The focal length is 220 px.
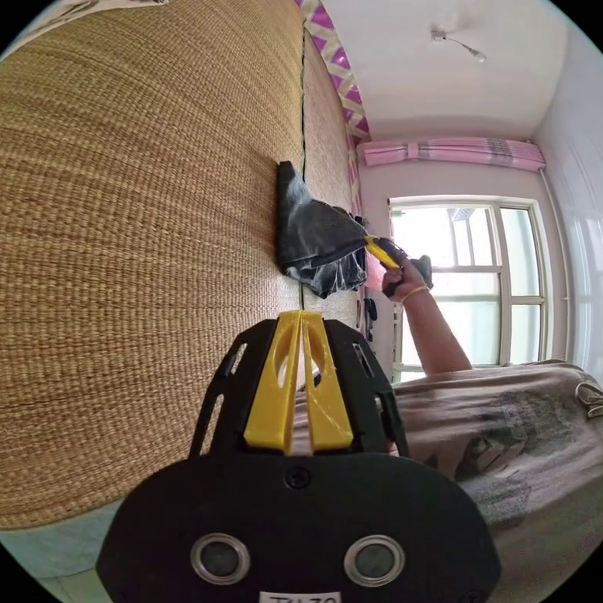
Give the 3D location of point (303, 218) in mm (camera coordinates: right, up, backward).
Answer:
(5, 170, -433)

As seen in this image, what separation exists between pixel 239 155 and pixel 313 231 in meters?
0.212

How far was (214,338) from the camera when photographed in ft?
0.816

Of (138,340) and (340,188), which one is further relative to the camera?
(340,188)

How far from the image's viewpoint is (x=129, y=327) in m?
0.153

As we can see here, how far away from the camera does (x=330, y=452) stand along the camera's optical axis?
0.058m

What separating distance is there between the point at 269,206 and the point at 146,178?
23.5 centimetres

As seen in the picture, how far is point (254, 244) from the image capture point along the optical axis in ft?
1.079

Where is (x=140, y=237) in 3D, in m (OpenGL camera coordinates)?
(-0.145, 0.059, -0.162)

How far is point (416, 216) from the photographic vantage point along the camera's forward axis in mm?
1770

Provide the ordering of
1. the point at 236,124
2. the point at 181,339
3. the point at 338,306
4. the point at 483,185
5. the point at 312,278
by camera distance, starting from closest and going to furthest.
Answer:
the point at 181,339, the point at 236,124, the point at 312,278, the point at 338,306, the point at 483,185

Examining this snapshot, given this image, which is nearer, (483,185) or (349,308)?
(349,308)

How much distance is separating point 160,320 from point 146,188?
4.98 inches

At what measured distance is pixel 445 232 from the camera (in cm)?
167.5

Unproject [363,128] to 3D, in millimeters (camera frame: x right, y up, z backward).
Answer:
(567, 1604, -1614)

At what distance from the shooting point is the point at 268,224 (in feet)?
1.206

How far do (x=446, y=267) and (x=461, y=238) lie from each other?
0.318 m

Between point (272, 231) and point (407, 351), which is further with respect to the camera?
point (407, 351)

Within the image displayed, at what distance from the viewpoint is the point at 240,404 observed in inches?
2.72

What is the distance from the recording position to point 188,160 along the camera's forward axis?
0.200 metres

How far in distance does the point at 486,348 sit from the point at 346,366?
225.9cm

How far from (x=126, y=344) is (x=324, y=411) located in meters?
0.176

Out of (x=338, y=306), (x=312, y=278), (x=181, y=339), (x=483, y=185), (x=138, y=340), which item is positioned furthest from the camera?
(x=483, y=185)
